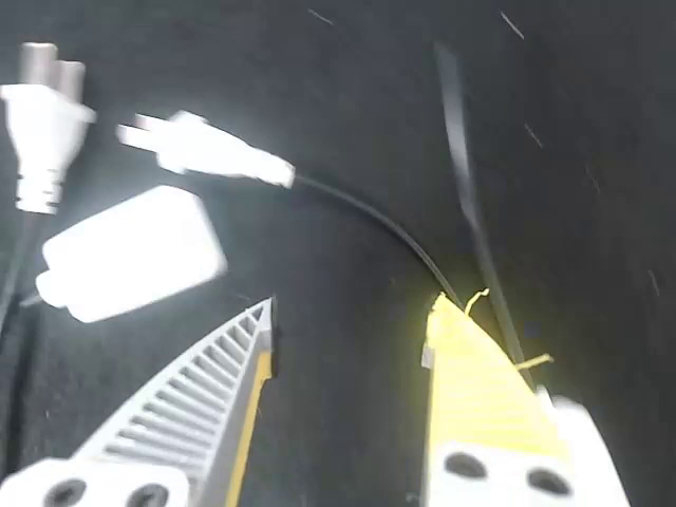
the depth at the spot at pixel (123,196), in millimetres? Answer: About 173 millimetres
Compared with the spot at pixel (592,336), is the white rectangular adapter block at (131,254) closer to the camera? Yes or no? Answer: Yes
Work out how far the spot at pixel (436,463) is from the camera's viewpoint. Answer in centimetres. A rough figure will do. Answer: About 7 centimetres
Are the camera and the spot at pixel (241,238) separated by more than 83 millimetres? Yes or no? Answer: Yes
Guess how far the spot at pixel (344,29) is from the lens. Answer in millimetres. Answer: About 184 millimetres
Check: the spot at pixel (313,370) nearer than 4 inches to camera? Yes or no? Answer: No
